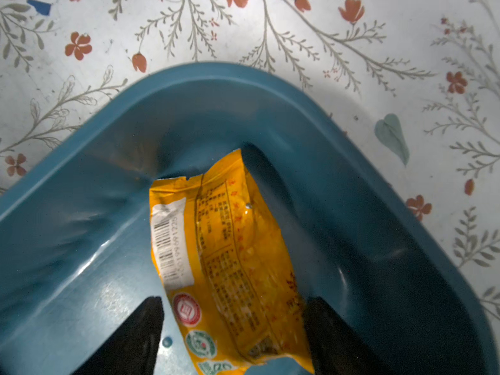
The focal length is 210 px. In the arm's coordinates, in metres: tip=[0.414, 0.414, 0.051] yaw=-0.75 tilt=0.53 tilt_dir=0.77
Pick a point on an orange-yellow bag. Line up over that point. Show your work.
Orange-yellow bag: pixel (221, 259)
Spot straight below the gripper: (238, 308)
Gap right in the image ≈ -0.007 m
Gap up in the image ≈ 0.021 m
Image right, in the arm's axes = (cos(yaw), sin(yaw)) = (cos(-0.75), sin(-0.75)) = (0.732, -0.682)
Image up, in the arm's axes = (-sin(yaw), cos(yaw)) = (0.682, 0.732)
Move = gap right · image right + gap up · image up = -0.007 · (0.732, -0.682) + 0.021 · (0.682, 0.732) = (0.009, 0.020) m
Target = tip + move = (0.414, 0.414) + (0.009, 0.020) = (0.423, 0.434) m
Length of the move = √(0.009² + 0.020²) = 0.022 m
Already lined up (within 0.02 m)? 0.022 ≥ 0.02, so no
